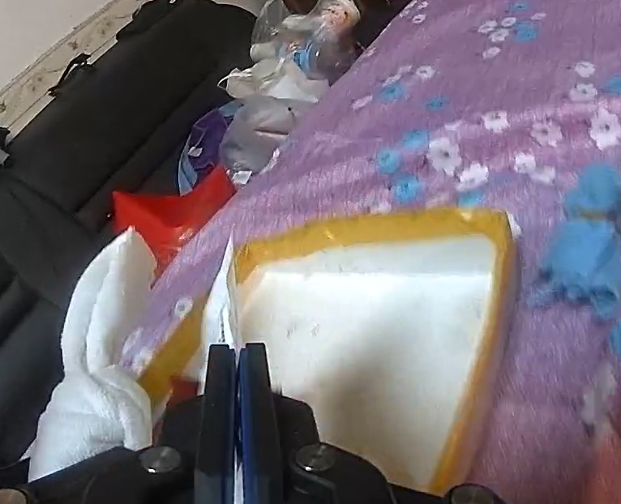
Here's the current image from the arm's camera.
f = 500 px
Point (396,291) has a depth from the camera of 283 millimeters.
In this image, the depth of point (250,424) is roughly 90 millimeters.
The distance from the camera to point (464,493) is 73 millimeters.
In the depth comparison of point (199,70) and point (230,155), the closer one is point (230,155).
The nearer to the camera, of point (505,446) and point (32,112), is point (505,446).
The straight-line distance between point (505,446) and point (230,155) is 976 millimeters.
